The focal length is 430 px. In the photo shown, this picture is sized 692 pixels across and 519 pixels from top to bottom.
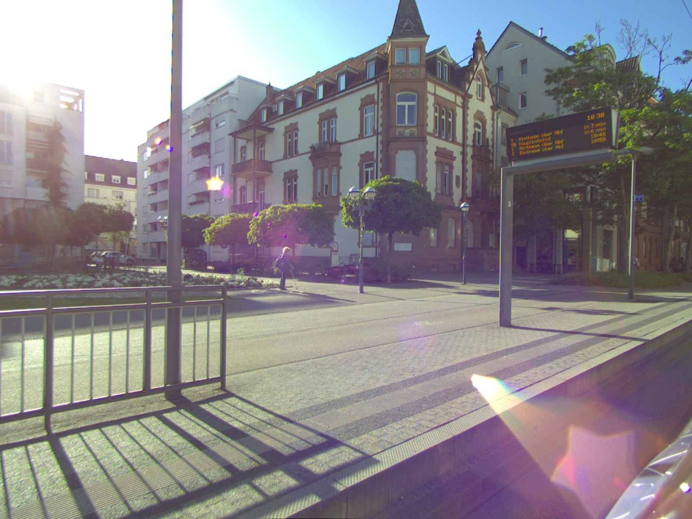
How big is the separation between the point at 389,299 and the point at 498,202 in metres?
24.6

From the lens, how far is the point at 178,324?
28.6 feet

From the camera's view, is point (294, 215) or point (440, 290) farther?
point (294, 215)

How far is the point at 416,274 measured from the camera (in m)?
27.1

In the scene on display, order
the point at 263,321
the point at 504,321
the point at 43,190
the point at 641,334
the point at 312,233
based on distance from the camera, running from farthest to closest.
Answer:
the point at 43,190, the point at 312,233, the point at 263,321, the point at 504,321, the point at 641,334

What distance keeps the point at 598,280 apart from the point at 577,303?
37.4ft

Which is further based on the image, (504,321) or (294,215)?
(294,215)

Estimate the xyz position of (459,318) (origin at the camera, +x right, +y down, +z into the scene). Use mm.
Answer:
(2273, 1141, 8831)

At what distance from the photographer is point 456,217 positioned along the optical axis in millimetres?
33530

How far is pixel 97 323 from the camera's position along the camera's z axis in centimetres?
869

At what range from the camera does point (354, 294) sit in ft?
49.6

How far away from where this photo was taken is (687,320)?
27.8 ft

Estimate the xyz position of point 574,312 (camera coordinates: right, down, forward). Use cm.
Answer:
(500, 111, 989)

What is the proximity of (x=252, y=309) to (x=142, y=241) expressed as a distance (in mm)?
61774

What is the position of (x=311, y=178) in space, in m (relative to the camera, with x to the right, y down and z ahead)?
(-2.94, -6.58, 35.99)

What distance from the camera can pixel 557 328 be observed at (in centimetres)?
738

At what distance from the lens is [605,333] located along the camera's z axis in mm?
6834

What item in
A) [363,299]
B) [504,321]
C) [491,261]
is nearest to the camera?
[504,321]

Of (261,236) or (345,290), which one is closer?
(345,290)

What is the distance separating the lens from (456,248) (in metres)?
33.2

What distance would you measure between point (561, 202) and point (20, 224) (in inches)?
1722

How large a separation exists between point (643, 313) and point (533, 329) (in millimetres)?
3693

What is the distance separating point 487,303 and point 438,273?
1572cm
